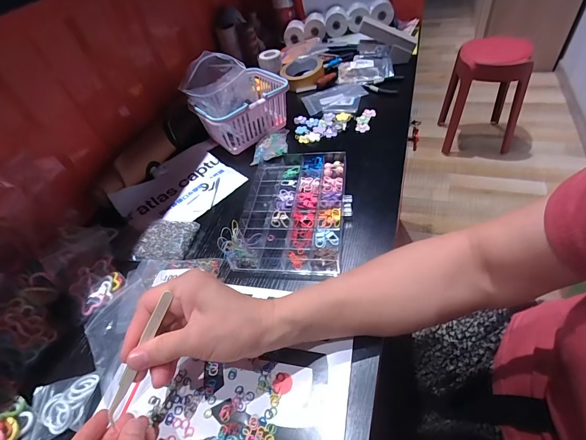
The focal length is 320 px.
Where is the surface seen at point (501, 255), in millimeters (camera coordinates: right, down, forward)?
(189, 32, 286)

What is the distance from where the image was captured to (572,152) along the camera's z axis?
1.349m

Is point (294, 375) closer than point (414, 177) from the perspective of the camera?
Yes

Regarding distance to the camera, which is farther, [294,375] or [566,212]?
[294,375]

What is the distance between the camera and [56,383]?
0.338 metres

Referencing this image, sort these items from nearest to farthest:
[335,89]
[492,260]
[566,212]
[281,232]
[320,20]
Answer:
[566,212]
[492,260]
[281,232]
[335,89]
[320,20]

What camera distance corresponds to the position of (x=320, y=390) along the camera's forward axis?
29.6 cm

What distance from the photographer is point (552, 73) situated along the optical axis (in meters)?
1.565

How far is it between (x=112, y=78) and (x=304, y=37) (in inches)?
18.79

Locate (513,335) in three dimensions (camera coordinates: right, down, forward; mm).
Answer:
(304, 159, 435)

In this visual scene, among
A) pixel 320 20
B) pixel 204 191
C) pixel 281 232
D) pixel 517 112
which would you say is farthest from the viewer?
pixel 517 112

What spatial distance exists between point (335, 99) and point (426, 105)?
3.926 feet

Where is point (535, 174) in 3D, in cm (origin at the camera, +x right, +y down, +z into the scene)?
(100.4, -18.9, 130.8)

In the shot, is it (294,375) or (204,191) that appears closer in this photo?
(294,375)

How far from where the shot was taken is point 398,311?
0.290 meters

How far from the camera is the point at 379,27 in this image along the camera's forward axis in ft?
2.119

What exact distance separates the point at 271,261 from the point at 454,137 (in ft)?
4.594

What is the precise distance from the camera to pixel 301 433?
275 millimetres

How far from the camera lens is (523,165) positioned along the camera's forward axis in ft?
4.439

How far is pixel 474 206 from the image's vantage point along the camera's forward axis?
128.2cm

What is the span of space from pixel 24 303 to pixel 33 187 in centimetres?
16.9

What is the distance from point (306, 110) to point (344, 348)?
466 mm

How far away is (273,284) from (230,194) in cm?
18.4
